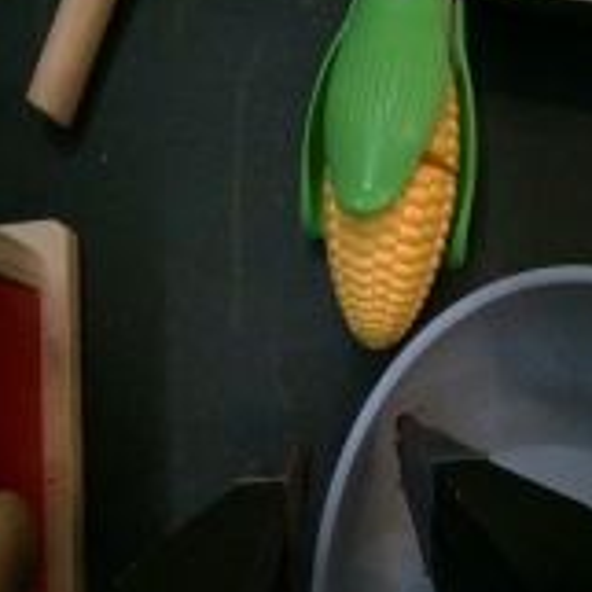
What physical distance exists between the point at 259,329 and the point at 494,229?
7.8 cm

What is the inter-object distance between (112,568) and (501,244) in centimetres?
14.7

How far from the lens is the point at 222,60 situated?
0.20 metres

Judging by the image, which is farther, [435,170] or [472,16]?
[472,16]

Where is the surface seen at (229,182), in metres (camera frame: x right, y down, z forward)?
(-0.021, -0.028, 0.195)

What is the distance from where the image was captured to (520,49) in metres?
0.18

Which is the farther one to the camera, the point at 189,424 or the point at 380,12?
the point at 189,424

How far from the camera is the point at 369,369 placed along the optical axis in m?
0.18

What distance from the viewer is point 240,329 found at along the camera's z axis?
0.619 ft

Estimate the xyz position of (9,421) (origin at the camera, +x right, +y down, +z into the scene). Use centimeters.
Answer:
(-8.0, 2.7, 16.7)

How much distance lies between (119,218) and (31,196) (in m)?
0.03

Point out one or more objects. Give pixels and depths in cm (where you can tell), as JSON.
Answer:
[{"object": "corn", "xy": [387, 145], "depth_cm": 14.3}, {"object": "bowl", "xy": [590, 439]}]

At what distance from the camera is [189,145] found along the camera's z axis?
19.9 centimetres

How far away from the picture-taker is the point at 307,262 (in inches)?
7.38

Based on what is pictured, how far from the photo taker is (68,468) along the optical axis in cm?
18.1

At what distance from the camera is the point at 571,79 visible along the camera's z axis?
0.592ft
